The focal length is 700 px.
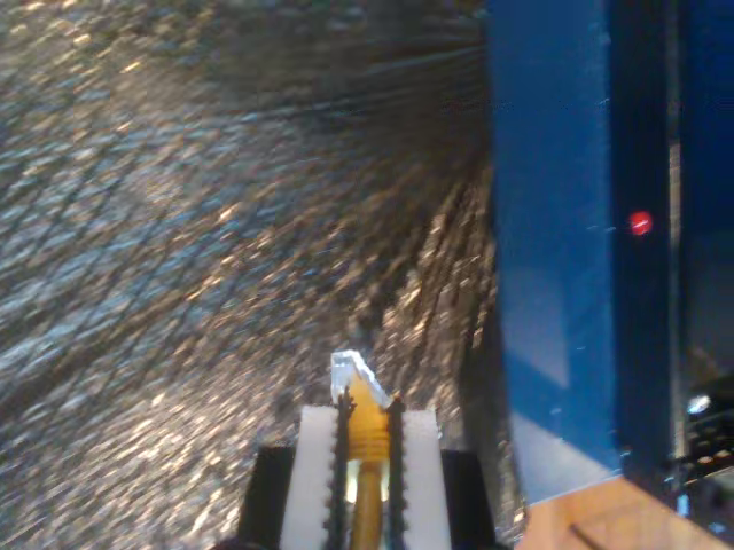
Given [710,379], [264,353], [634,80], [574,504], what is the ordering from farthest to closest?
[574,504], [710,379], [634,80], [264,353]

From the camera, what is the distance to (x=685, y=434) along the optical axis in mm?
357

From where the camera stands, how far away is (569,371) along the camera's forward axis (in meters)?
0.370

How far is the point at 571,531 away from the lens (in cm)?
134.9

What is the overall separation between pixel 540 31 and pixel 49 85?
0.209 metres

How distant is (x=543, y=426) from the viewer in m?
0.370

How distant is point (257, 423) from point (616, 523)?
1.264m

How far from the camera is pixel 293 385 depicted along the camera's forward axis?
0.273 meters

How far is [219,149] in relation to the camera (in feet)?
0.826

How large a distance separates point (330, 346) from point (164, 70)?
0.390 feet

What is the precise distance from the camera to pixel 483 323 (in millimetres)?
307

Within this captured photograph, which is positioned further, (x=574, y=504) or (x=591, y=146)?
(x=574, y=504)

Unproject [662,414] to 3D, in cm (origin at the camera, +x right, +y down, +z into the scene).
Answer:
(14.6, 7.3, 36.0)

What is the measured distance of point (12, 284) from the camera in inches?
9.23

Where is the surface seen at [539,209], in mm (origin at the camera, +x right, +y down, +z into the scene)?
(81, -31, 346)

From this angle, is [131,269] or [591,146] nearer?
[131,269]

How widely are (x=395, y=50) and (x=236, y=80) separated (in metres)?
0.062

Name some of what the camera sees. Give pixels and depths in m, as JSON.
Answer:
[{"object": "small red light", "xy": [641, 224], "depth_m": 0.345}, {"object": "rack equipment", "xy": [562, 229], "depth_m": 0.352}]
